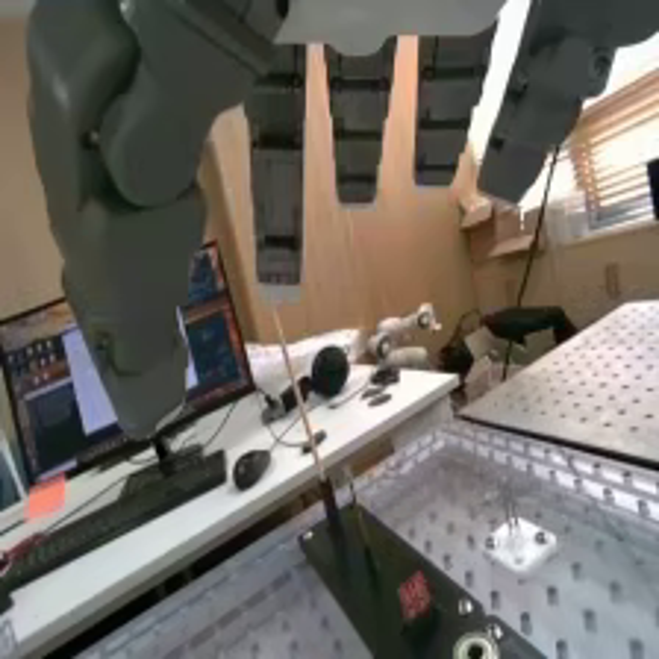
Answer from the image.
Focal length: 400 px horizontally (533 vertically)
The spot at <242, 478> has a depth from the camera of 78.1 centimetres.
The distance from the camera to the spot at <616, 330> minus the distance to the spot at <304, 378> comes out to -60.6 centimetres.
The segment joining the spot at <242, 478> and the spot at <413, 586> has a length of 56.6 centimetres.
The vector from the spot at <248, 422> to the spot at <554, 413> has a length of 90.8 centimetres.
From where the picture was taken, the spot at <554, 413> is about 45.7 centimetres away.
